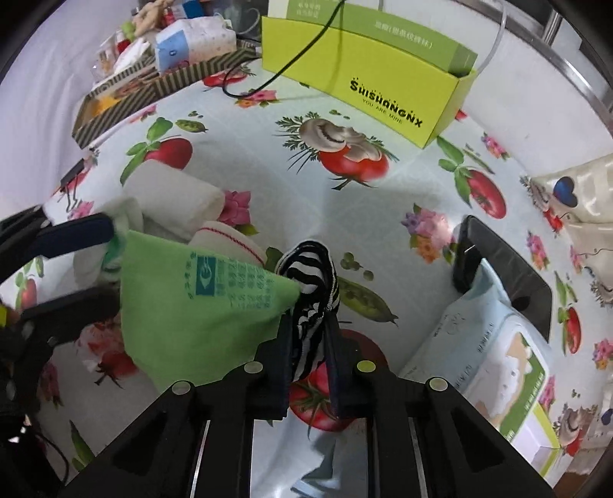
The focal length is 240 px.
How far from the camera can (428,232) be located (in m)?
0.174

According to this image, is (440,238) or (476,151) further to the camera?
(476,151)

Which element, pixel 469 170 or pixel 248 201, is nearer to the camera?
pixel 248 201

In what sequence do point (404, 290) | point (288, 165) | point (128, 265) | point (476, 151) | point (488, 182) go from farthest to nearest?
point (476, 151) > point (488, 182) > point (288, 165) > point (404, 290) > point (128, 265)

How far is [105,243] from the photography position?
0.359 ft

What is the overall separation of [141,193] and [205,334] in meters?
0.131

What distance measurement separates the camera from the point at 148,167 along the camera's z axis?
0.159 m

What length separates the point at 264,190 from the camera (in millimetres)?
178

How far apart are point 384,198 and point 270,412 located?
0.173 meters

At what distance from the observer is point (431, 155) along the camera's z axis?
0.700 feet

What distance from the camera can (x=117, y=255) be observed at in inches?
4.52

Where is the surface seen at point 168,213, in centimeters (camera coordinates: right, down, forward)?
(-9.7, -3.3, 14.5)

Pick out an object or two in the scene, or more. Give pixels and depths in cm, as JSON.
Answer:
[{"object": "dark phone", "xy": [506, 264], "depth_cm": 16.0}]

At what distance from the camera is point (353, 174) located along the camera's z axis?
0.190 meters

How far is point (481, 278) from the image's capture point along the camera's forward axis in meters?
0.127

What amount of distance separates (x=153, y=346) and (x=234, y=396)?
7.1 cm

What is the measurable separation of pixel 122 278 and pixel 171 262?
0.113 feet

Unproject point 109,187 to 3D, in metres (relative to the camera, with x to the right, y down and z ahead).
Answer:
(-0.207, -0.078, 0.176)
